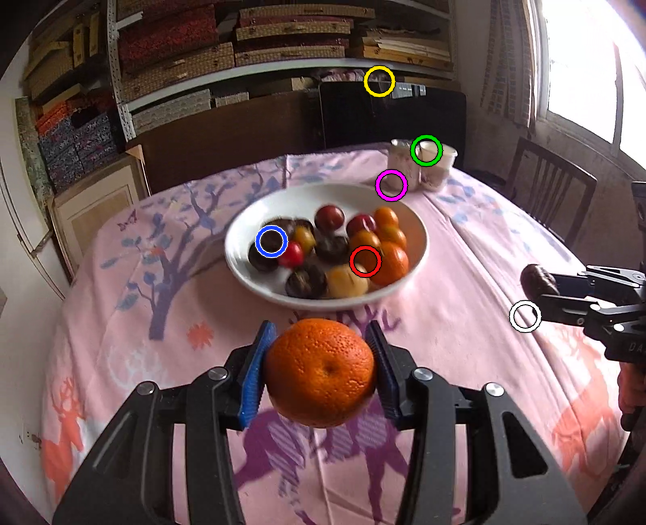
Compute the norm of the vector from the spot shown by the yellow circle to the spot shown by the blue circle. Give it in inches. They're about 44.9 inches apart.
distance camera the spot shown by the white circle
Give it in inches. It's 8.5 inches away.
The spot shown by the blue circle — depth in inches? It's roughly 10.1 inches from the lens.
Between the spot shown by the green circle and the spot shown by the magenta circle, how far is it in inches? ~4.0 inches
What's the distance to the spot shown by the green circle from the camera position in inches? Estimated at 15.3 inches.
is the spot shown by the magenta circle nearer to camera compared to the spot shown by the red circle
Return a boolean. false
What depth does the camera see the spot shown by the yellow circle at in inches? It's about 36.6 inches away.
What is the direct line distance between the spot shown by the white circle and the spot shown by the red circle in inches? 8.3 inches or so.
